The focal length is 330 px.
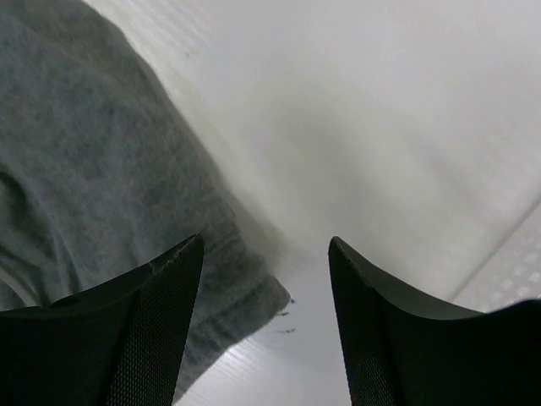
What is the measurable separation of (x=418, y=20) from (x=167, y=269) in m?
0.190

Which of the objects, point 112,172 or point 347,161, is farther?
point 347,161

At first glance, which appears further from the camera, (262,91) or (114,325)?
(262,91)

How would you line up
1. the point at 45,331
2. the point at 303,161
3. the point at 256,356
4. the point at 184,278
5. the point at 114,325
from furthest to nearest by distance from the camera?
the point at 256,356
the point at 303,161
the point at 184,278
the point at 114,325
the point at 45,331

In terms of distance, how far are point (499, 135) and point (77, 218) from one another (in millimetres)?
255

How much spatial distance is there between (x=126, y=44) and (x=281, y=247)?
0.138 metres

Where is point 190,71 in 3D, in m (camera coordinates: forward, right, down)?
(0.173, -0.046, -0.067)

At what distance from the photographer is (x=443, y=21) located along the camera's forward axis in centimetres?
19.1

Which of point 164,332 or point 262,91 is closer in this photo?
point 164,332

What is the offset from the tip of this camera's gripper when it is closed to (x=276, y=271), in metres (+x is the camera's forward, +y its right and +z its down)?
(0.059, 0.005, 0.026)

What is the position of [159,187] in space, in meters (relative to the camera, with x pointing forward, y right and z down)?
(0.154, -0.055, -0.006)

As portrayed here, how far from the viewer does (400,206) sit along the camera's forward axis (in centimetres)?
21.3

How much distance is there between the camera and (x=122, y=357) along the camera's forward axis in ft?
0.242

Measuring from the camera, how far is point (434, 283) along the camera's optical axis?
0.231 m

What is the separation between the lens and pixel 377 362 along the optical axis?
7.5cm

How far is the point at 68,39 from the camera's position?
0.480ft

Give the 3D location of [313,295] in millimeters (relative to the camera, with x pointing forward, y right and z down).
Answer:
(217, 23, 62)

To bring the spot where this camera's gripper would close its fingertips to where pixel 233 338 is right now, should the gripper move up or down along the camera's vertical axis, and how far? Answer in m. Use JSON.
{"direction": "down", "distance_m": 0.055}

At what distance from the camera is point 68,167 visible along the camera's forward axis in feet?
0.512

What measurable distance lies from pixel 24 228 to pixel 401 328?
0.182m

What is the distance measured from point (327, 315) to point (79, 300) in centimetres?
17.4

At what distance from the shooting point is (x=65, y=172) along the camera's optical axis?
0.515 feet

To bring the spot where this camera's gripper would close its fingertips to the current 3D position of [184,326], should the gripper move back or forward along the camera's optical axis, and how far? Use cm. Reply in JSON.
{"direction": "back", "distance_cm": 2.8}

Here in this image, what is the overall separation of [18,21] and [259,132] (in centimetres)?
11.6

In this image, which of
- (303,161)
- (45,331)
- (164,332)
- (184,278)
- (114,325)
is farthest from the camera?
(303,161)

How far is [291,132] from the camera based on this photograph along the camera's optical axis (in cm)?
19.0

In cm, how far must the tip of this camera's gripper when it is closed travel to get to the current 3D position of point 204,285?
4.2
